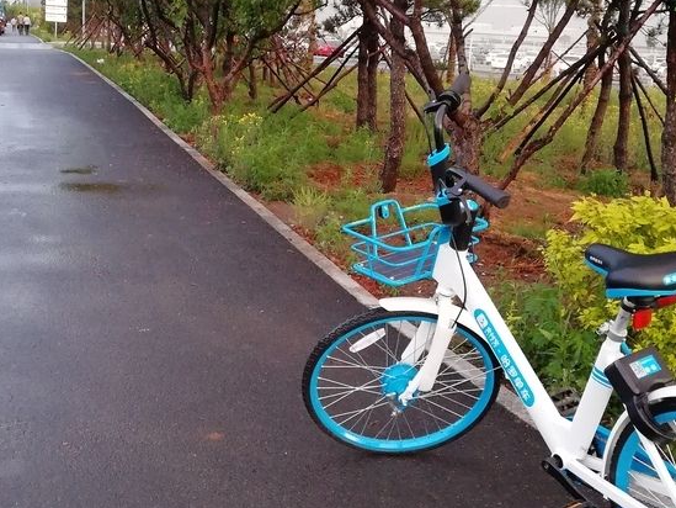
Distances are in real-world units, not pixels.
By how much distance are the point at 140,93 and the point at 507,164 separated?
9.98 m

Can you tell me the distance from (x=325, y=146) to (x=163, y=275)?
5679mm

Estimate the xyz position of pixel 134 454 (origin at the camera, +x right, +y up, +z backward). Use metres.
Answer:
(-0.87, -0.86, -3.60)

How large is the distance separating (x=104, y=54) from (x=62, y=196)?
2929 cm

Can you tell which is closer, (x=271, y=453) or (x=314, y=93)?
(x=271, y=453)

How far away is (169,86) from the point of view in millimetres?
17818

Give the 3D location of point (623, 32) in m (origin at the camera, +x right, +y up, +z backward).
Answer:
(2.72, 2.12, -8.16)

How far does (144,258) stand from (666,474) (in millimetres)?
4637

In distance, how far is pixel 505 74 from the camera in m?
7.08

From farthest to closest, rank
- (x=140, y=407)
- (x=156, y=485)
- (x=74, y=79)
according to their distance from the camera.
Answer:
(x=74, y=79) > (x=140, y=407) > (x=156, y=485)

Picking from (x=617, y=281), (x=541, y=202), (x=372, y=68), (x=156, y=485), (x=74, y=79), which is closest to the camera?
(x=617, y=281)

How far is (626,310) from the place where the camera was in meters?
2.70

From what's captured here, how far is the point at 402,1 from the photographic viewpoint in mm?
8182

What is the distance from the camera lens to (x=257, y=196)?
8909 millimetres

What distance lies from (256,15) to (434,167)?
381 inches

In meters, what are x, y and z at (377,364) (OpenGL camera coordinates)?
(0.17, -0.48, -3.74)

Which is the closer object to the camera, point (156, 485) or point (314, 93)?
point (156, 485)

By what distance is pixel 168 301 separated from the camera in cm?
554

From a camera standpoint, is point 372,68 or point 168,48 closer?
point 372,68

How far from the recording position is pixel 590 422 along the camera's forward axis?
2.91 metres

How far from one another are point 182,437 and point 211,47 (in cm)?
1005

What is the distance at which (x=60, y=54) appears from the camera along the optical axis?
3767cm

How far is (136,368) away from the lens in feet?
14.7
